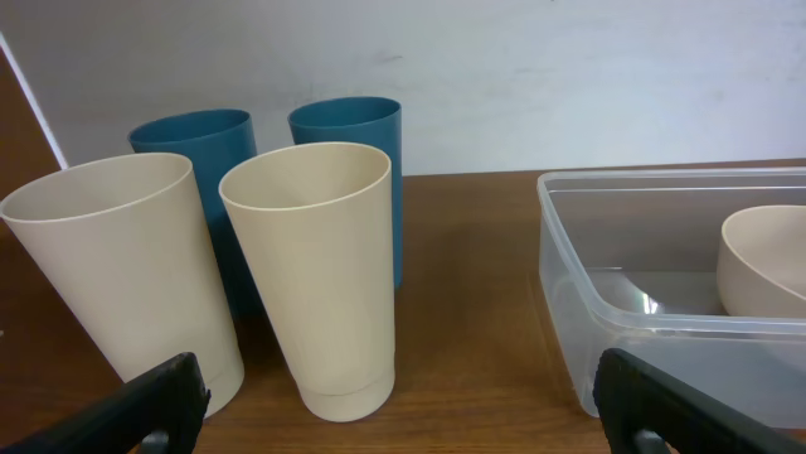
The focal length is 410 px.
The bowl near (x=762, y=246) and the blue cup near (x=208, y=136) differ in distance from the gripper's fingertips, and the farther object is the bowl.
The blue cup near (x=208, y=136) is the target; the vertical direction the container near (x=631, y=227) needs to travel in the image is up.
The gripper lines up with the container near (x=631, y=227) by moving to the right.
